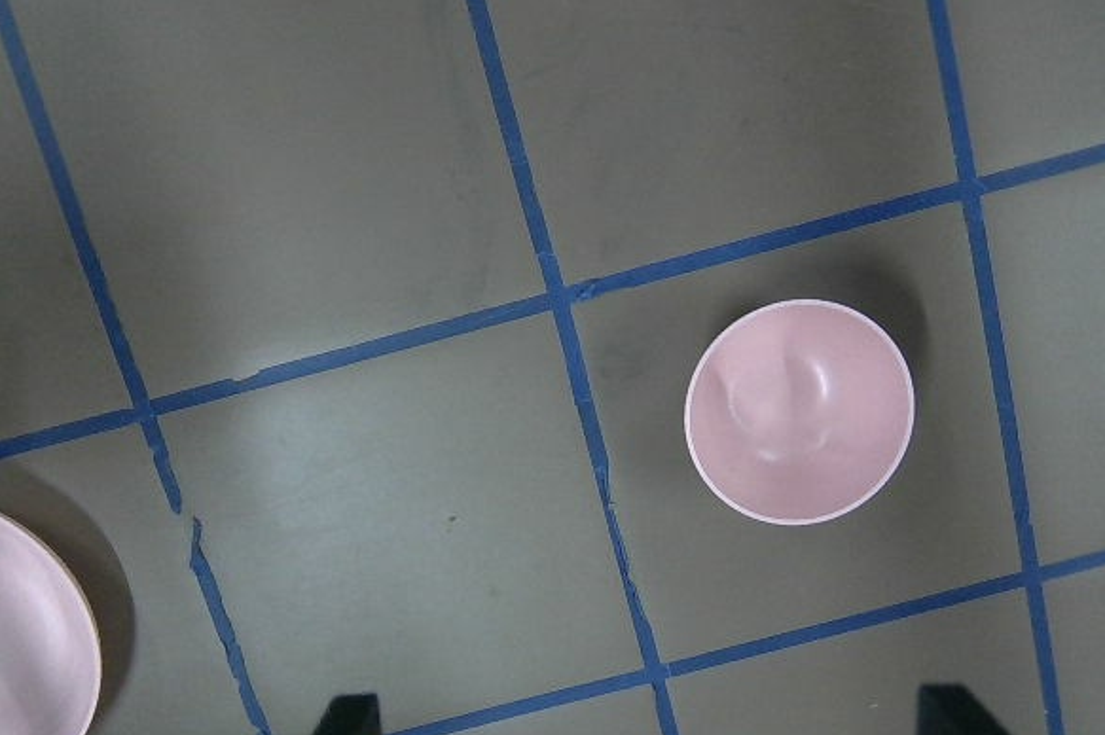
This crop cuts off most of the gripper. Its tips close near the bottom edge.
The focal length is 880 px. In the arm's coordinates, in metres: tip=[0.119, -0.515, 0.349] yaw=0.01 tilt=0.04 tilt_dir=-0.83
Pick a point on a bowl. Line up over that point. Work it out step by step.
Bowl: at (798, 408)
Going straight down, the gripper lands at: (587, 411)
Gap right in the picture ≈ 0.122 m
Gap up in the picture ≈ -0.001 m
Picture right, in the arm's axes = (cos(yaw), sin(yaw)) = (cos(0.01), sin(0.01)) = (1.000, 0.010)
Picture up, in the arm's axes = (-sin(yaw), cos(yaw)) = (-0.010, 1.000)
Move = gap right · picture right + gap up · picture up = 0.122 · (1.000, 0.010) + (-0.001) · (-0.010, 1.000) = (0.122, 0.000) m
Target = tip + move = (0.119, -0.515) + (0.122, 0.000) = (0.241, -0.515) m
Length of the move = √(0.122² + 0.000²) = 0.122 m
Lined up already (within 0.02 m)? 0.122 ≥ 0.02, so no
